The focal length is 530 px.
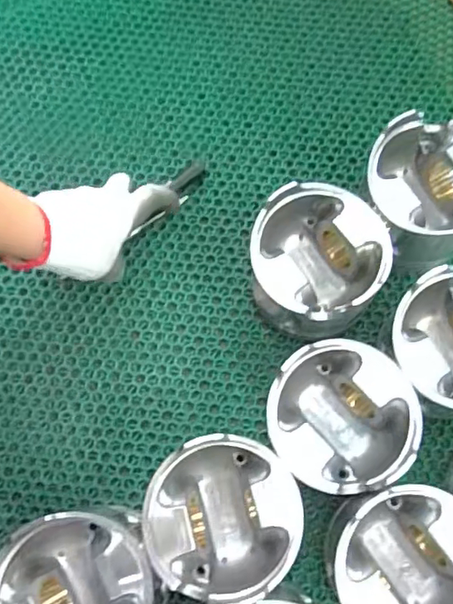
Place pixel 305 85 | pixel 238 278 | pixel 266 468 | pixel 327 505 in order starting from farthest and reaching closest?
pixel 305 85 → pixel 238 278 → pixel 327 505 → pixel 266 468

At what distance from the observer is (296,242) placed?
47.7 cm

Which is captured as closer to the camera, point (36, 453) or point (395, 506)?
point (395, 506)

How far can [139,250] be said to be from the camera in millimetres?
528

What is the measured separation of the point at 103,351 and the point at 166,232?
131 mm

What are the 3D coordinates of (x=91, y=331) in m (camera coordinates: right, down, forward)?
(-0.125, 0.029, 0.505)

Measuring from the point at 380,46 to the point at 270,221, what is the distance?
0.293 metres

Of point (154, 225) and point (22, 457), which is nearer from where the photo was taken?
point (22, 457)

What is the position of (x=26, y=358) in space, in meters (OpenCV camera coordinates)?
(-0.183, 0.053, 0.501)

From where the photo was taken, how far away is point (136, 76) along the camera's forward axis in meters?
0.593

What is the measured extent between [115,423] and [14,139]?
311mm

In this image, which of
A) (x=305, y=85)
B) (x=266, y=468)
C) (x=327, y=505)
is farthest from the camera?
(x=305, y=85)

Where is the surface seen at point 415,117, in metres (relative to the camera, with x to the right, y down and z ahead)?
(0.161, -0.156, 0.451)

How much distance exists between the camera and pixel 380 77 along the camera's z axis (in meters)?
0.579

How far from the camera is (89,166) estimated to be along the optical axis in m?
0.561

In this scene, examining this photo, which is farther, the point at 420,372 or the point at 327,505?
the point at 327,505

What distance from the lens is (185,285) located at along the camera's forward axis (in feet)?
1.699

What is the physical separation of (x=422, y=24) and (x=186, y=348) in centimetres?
44.0

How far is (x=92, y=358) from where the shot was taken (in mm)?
498

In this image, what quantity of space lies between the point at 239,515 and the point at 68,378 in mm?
199

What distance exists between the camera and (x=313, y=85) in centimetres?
57.7

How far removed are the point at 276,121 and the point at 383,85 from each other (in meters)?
0.124

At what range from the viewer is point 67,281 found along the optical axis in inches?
20.42
